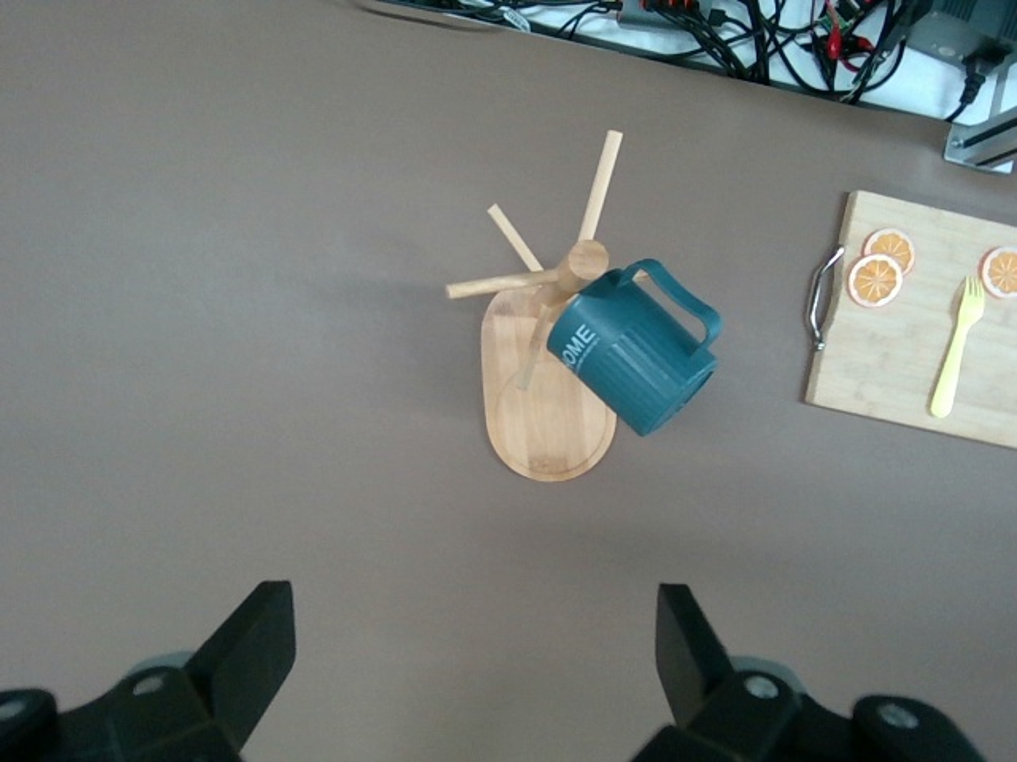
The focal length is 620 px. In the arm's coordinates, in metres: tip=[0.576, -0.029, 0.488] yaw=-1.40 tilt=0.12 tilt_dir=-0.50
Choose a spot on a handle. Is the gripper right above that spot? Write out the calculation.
Handle: pixel (690, 308)
Going straight down, the gripper lands at: (470, 450)
Gap right in the image: about 0.143 m
Gap up in the image: about 0.112 m
Image right, in the arm's axes = (cos(yaw), sin(yaw)) = (cos(-1.40), sin(-1.40)) = (0.170, -0.985)
Image up, in the arm's axes = (-sin(yaw), cos(yaw)) = (0.985, 0.170)
Move = gap right * image right + gap up * image up = 0.143 * (0.170, -0.985) + 0.112 * (0.985, 0.170) = (0.135, -0.122) m
Target = tip + move = (0.576, -0.029) + (0.135, -0.122) = (0.711, -0.151) m
Length of the move = sqrt(0.135^2 + (-0.122)^2) = 0.182 m
Lined up (within 0.02 m)? 0.182 >= 0.02, so no
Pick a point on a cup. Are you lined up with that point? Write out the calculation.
Cup: pixel (626, 348)
Going straight down, the gripper lands at: (470, 450)
Gap right in the image: about 0.106 m
Gap up in the image: about 0.088 m
Image right, in the arm's axes = (cos(yaw), sin(yaw)) = (cos(-1.40), sin(-1.40)) = (0.170, -0.985)
Image up, in the arm's axes = (-sin(yaw), cos(yaw)) = (0.985, 0.170)
Move = gap right * image right + gap up * image up = 0.106 * (0.170, -0.985) + 0.088 * (0.985, 0.170) = (0.105, -0.089) m
Target = tip + move = (0.576, -0.029) + (0.105, -0.089) = (0.681, -0.118) m
Length of the move = sqrt(0.105^2 + (-0.089)^2) = 0.138 m
Lined up (within 0.02 m)? 0.138 >= 0.02, so no
